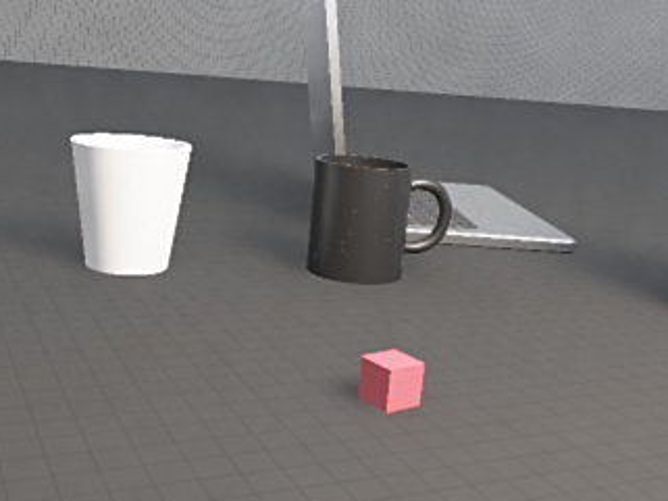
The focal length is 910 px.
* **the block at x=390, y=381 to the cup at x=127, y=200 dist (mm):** 252
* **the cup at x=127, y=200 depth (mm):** 585
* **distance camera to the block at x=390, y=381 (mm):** 409
